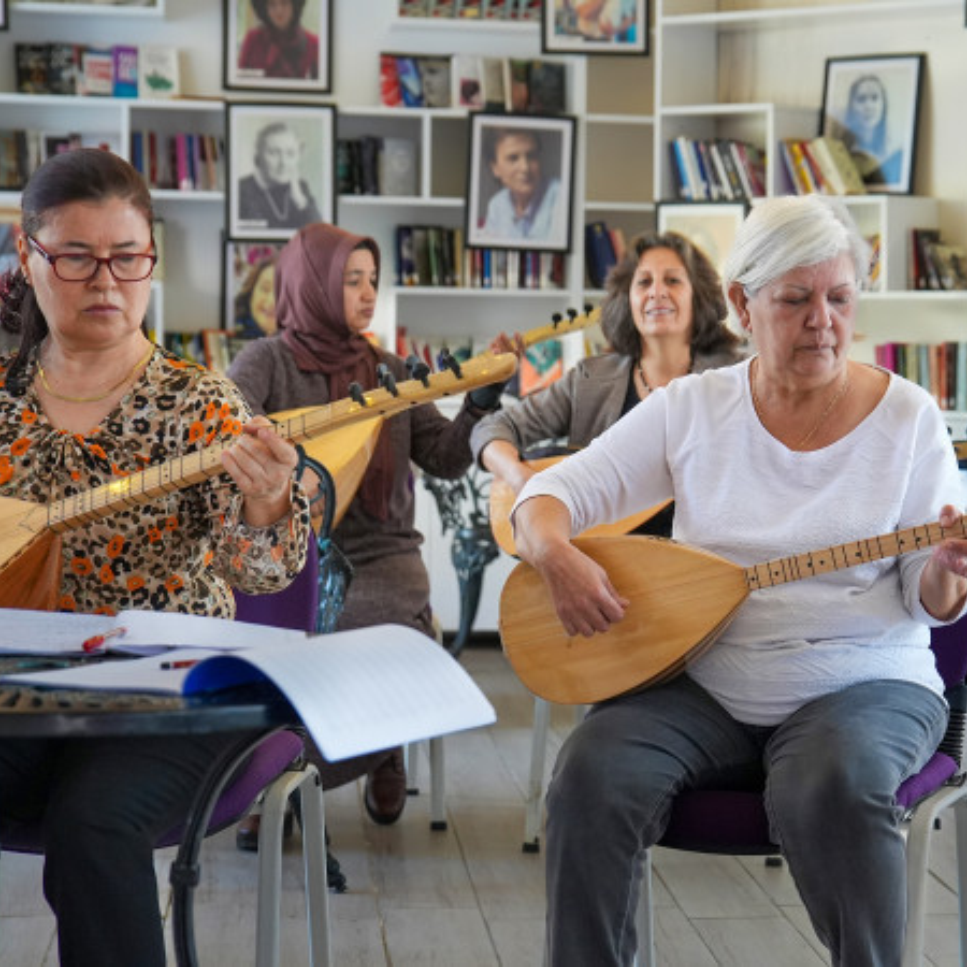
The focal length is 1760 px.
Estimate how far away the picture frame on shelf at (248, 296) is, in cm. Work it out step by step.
Endpoints: (253, 241), (249, 339)
Real size: about 33.1 cm
Apparent size = sqrt((253 - 249)^2 + (339 - 241)^2) = 98 px
Distance = focal length * real size / apparent size = 1760 * 33.1 / 98 = 594.4 cm
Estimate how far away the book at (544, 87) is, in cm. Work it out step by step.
Endpoints: (547, 61), (547, 114)
Real size: about 18.4 cm
Apparent size = 114 - 61 = 53 px
Distance = focal length * real size / apparent size = 1760 * 18.4 / 53 = 611.0 cm
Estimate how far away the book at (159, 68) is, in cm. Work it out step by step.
Endpoints: (159, 45), (159, 99)
Real size: about 17.9 cm
Apparent size = 99 - 45 = 54 px
Distance = focal length * real size / apparent size = 1760 * 17.9 / 54 = 583.4 cm
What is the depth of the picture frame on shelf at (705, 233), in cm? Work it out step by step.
Endpoints: (656, 211), (746, 211)
Real size: about 28.4 cm
Apparent size = 746 - 656 = 90 px
Distance = focal length * real size / apparent size = 1760 * 28.4 / 90 = 555.4 cm
